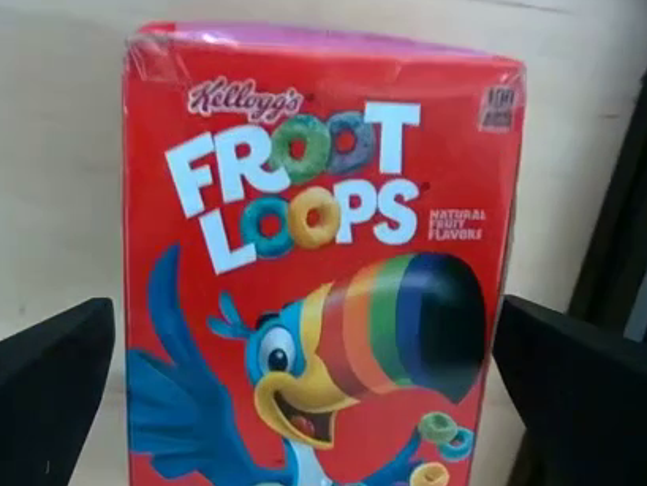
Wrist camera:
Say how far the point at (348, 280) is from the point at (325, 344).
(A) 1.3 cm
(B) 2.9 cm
(A) 1.3 cm

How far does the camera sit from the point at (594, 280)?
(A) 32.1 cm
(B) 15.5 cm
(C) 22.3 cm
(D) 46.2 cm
(B) 15.5 cm

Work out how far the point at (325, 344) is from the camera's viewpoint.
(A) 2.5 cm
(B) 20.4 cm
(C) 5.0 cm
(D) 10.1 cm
(D) 10.1 cm

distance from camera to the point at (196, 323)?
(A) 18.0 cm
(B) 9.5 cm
(B) 9.5 cm

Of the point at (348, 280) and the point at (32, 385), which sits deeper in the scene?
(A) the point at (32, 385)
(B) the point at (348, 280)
(B) the point at (348, 280)

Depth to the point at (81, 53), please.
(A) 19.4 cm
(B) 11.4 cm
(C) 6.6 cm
(B) 11.4 cm

